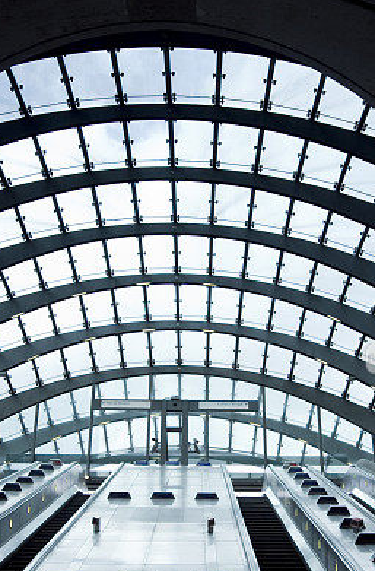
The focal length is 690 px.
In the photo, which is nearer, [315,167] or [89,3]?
[89,3]

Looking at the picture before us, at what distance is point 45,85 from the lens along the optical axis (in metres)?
23.9

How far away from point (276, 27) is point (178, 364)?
26.7m

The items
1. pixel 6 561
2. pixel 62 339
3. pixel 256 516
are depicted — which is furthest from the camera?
pixel 62 339

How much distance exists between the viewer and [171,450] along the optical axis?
40.0 m

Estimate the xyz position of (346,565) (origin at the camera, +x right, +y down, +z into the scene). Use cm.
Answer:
(262, 462, 1088)

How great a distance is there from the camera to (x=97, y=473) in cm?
3333

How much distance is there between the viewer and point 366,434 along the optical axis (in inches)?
1574

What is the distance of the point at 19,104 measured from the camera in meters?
24.2

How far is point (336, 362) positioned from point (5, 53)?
24037mm

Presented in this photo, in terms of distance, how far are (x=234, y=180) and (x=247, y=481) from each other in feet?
45.6

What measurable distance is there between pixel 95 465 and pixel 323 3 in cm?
3202

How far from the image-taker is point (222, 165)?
27.6m

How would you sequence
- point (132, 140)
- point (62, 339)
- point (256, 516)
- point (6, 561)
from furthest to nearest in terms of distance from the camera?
point (62, 339) → point (132, 140) → point (256, 516) → point (6, 561)

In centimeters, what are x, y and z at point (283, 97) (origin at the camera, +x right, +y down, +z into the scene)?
(323, -622, 2370)

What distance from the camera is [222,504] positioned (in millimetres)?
18686

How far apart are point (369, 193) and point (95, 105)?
10.3m

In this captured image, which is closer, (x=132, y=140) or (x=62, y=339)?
(x=132, y=140)

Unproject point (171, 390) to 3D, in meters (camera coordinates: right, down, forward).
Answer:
(-0.95, 6.27, 40.49)

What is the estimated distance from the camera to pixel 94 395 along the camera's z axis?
1546 inches

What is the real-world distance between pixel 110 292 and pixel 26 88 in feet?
45.0

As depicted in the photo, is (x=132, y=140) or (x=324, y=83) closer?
(x=324, y=83)

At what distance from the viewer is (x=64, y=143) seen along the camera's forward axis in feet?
86.9
